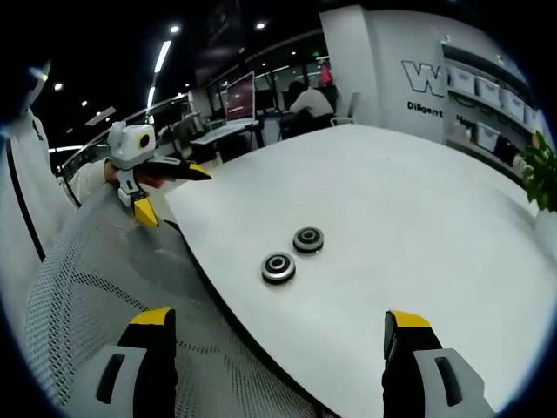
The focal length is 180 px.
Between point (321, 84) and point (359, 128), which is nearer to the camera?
point (359, 128)

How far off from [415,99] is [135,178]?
2.768m

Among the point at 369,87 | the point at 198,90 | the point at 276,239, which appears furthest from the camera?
the point at 198,90

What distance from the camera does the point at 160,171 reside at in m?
0.265

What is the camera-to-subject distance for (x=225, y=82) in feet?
11.892

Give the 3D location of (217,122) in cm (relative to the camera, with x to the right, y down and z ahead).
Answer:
(-164.6, -257.5, 406.1)

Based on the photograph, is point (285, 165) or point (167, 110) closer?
point (285, 165)

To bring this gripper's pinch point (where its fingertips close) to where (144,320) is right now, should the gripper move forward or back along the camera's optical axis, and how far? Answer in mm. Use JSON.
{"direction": "back", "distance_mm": 53}

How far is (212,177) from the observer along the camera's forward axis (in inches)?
21.96

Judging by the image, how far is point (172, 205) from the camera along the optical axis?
450mm

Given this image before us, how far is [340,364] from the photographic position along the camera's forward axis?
0.130 m

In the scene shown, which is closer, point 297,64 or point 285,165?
point 285,165

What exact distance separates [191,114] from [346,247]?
14.026 ft

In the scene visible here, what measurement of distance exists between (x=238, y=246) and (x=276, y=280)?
0.101 m

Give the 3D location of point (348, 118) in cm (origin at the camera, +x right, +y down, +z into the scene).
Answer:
(82.8, -126.1, 189.0)

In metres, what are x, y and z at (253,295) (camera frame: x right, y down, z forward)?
(-0.033, 0.090, 0.210)

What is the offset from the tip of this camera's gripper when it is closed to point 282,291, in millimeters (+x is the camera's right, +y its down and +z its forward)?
(-2, 22, 85)

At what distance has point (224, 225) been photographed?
1.097 feet

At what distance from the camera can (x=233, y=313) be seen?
0.195 metres

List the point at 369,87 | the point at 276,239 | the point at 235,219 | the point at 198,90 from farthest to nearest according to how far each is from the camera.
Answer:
1. the point at 198,90
2. the point at 369,87
3. the point at 235,219
4. the point at 276,239

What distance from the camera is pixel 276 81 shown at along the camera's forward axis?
3.261 metres

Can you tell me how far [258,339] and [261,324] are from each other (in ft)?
0.059

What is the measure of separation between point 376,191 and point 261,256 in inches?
10.85

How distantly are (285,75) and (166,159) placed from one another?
13.604 ft

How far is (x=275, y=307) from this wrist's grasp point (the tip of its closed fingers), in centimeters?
7.8

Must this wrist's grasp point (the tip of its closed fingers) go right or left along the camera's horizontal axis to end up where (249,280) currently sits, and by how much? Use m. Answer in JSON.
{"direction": "left", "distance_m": 0.045}

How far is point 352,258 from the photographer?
0.762ft
